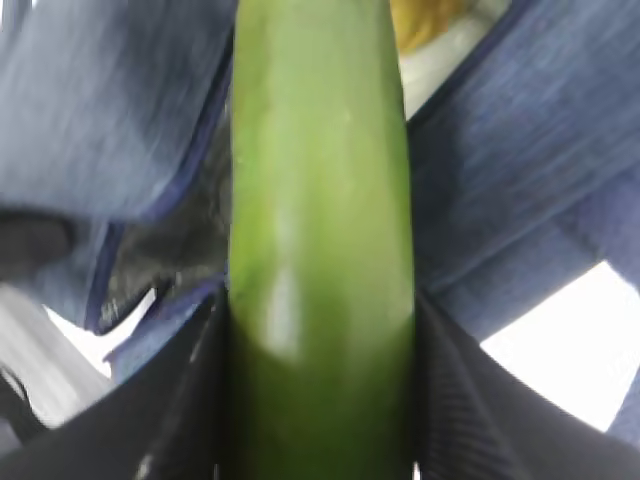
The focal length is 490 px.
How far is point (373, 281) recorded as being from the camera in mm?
91

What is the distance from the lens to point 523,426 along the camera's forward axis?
6.7 cm

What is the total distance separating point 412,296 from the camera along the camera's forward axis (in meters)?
0.10

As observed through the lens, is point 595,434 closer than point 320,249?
Yes

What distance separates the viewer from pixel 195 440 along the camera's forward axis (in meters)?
0.08

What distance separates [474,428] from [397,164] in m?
0.05

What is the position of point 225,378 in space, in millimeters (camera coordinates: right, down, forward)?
(-20, 32, 100)

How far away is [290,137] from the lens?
93 millimetres

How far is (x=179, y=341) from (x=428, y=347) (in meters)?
0.05

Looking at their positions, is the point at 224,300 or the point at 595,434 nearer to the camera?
the point at 595,434

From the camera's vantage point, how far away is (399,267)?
95 millimetres

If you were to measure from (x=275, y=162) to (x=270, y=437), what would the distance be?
5.1 centimetres

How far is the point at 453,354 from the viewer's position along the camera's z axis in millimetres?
87

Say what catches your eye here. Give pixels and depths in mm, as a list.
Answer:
- cucumber (320, 251): 90 mm

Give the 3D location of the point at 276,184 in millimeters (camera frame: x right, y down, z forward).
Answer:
(-9, -7, 93)

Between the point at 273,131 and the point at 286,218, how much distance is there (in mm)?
17

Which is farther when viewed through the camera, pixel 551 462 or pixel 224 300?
pixel 224 300

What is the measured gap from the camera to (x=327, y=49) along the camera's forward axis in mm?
94
